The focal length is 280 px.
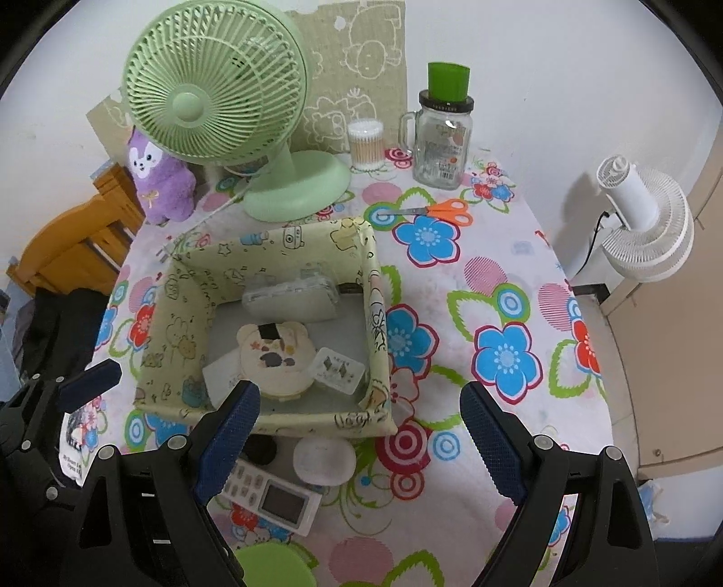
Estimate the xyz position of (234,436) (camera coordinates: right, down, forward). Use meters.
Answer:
(-0.045, 0.046, 0.085)

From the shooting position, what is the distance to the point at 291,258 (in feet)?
0.78

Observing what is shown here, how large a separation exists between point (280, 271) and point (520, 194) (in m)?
0.38

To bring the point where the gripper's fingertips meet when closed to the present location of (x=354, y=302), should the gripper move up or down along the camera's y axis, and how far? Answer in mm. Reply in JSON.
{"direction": "up", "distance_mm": 43}

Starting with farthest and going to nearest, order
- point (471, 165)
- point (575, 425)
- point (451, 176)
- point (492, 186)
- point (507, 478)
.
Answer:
point (471, 165), point (492, 186), point (451, 176), point (575, 425), point (507, 478)

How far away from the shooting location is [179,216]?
398mm

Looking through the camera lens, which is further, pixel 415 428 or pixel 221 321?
pixel 221 321

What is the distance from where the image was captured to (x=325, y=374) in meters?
0.20

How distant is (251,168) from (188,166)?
128 mm

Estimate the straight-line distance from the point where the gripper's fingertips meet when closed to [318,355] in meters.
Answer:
0.09

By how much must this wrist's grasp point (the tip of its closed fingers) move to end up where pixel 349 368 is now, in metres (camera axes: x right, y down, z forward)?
(-0.009, 0.008, 0.077)

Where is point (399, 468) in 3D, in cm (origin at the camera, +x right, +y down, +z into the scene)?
(3.5, 13.8, 21.0)

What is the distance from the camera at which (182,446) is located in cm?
6.5

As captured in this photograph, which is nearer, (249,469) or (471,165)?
(249,469)

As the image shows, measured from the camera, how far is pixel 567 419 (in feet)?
0.67

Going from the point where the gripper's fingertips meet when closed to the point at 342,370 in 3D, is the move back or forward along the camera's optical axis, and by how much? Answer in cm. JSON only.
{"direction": "forward", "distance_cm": 6.7}

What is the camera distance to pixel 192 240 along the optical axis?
0.38m

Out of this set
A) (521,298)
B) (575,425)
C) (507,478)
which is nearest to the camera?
(507,478)

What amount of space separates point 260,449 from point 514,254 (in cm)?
35.6

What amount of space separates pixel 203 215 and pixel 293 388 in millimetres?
364

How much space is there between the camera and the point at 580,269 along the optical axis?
1.749 ft

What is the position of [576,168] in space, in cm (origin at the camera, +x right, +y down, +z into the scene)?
(51.9, -33.6, 44.9)

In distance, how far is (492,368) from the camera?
0.798ft

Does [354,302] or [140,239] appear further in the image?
[140,239]

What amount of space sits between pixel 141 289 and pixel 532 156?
78.5cm

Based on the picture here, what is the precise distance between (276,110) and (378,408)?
26.1cm

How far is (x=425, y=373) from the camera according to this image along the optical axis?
0.818 feet
